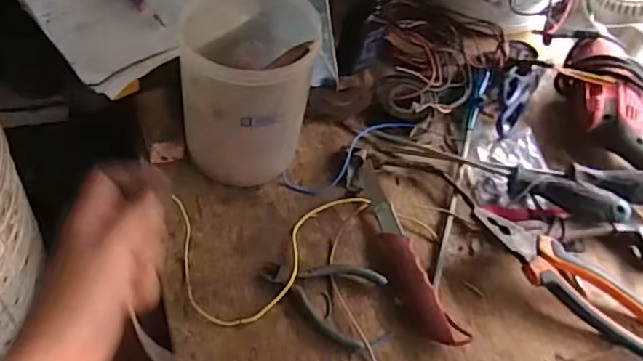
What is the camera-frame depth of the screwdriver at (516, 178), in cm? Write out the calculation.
Edges: (379, 133), (632, 221)
Physical size across the view ≈ 29.4 cm
Apparent size = √((632 - 379)² + (221 - 133)²) = 268 px
Focal length ≈ 550 px
Distance from the camera = focal length × physical size / apparent size = 550 × 29.4 / 268 = 60.3 cm
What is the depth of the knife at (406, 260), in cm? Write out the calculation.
Edges: (359, 167), (463, 345)
Physical size across the view ≈ 20.7 cm
Apparent size = √((463 - 359)² + (345 - 167)²) = 206 px
Distance from the camera = focal length × physical size / apparent size = 550 × 20.7 / 206 = 55.3 cm
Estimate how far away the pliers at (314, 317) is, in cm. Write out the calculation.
Edges: (263, 277), (385, 278)
Physical size across the view ≈ 11.6 cm
Apparent size = √((385 - 263)² + (278 - 277)²) = 122 px
Distance from the camera = focal length × physical size / apparent size = 550 × 11.6 / 122 = 52.3 cm
